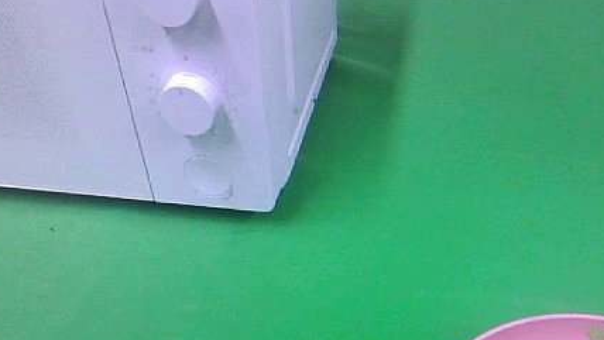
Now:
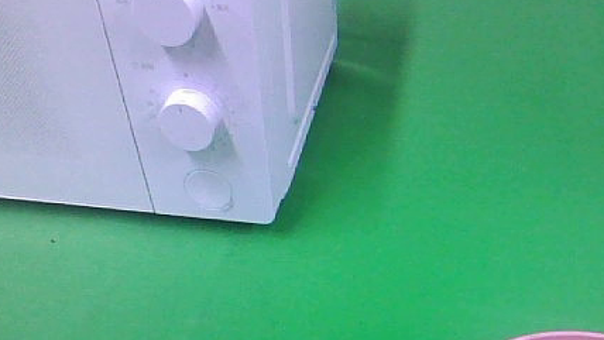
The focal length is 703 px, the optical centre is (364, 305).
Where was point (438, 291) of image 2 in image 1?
[438, 277]
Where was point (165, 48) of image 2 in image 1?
[166, 30]
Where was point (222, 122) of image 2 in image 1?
[222, 105]
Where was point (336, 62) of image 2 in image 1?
[336, 57]
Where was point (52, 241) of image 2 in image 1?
[51, 231]
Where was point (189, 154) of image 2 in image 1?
[189, 139]
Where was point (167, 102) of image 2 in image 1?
[167, 85]
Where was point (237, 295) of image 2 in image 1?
[237, 282]
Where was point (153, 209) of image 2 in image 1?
[152, 197]
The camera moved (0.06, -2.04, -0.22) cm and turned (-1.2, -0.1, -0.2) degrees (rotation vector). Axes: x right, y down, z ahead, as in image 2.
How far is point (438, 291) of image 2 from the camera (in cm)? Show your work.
Match in image 1: (438, 277)
Lens distortion: small
Corrected for the turn = (438, 277) rotated by (1.2, 0.1, 0.2) degrees = (439, 262)
Parallax in y = 262 - 291 = -29 px
Pixels from centre = 262 - 305 = -43 px
Depth = (focal length * move down - pixels from centre * move ahead) / parallax = (703 * (-2.04) - (-43) * (-0.22)) / (-29) = (-1434.12 - 9.46) / (-29) = -1443.58 / (-29) = 49.8 cm
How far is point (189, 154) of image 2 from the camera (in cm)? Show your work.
Match in image 1: (189, 139)
Lens distortion: small
Corrected for the turn = (189, 139) rotated by (1.2, 0.1, 0.2) degrees = (190, 123)
Parallax in y = 123 - 154 = -31 px
Pixels from centre = 123 - 305 = -182 px
Depth = (focal length * move down - pixels from centre * move ahead) / parallax = (703 * (-2.04) - (-182) * (-0.22)) / (-31) = (-1434.12 - 40.04) / (-31) = -1474.16 / (-31) = 47.6 cm
